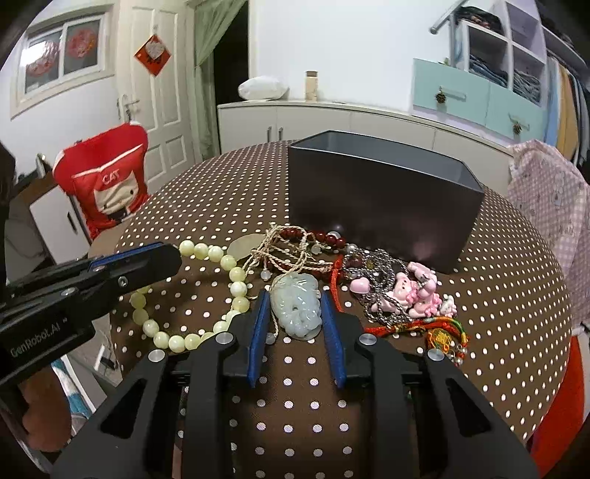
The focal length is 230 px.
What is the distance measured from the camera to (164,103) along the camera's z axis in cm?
146.5

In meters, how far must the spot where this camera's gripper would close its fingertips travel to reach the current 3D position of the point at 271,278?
0.023

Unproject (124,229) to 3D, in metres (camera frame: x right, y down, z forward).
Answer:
(-0.650, -0.040, 0.692)

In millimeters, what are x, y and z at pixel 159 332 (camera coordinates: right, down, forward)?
(-72, 50, 99)

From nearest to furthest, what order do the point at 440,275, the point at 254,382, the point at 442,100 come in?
1. the point at 254,382
2. the point at 440,275
3. the point at 442,100

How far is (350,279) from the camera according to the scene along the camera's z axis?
0.134m

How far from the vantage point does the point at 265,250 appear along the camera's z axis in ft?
0.473

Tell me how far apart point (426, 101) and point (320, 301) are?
3.466ft

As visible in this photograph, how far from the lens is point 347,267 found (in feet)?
0.452

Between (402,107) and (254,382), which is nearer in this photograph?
(254,382)

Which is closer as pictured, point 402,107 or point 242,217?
point 242,217

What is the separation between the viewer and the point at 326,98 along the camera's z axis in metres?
1.260

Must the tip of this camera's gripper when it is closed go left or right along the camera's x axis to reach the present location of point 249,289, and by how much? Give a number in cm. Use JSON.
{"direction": "left", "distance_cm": 2.9}

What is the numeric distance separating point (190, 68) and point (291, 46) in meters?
1.155

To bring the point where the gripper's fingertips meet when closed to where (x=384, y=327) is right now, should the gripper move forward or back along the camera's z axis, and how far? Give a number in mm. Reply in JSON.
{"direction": "back", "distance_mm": 20}

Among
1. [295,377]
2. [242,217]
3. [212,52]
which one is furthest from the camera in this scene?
[212,52]

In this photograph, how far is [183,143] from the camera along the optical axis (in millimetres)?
1881

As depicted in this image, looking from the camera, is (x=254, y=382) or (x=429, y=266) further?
(x=429, y=266)

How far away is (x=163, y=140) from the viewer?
161.0 cm

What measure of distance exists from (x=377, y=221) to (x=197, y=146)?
94.93 inches

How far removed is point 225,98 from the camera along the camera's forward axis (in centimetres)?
204.6

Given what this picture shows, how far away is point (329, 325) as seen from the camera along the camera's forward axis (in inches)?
3.58

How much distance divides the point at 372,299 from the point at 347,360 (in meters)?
0.058

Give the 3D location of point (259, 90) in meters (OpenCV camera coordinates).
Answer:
(-0.221, -0.946, 1.203)

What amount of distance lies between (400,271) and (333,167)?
0.082 meters

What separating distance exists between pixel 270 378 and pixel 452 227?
0.142 metres

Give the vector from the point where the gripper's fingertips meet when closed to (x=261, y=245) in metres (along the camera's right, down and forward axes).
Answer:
(-0.023, -0.033, 0.018)
